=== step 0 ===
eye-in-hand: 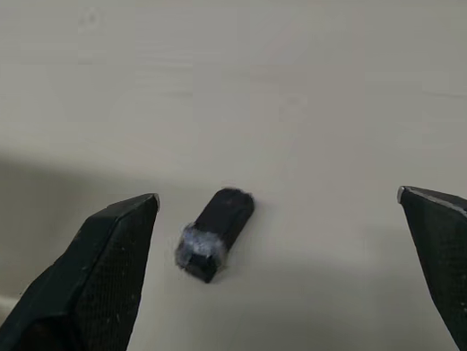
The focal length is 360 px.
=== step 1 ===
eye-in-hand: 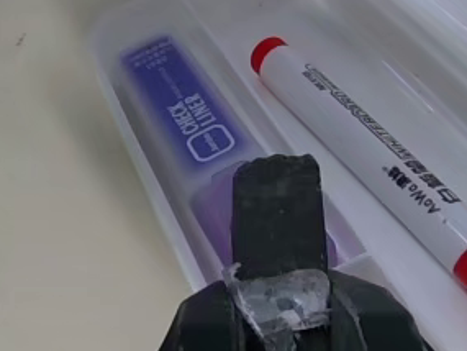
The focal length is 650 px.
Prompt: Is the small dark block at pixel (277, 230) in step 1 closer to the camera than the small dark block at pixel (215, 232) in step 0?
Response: Yep

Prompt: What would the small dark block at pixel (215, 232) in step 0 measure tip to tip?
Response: 0.042 m

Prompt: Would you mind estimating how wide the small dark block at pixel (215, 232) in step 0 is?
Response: 0.019 m

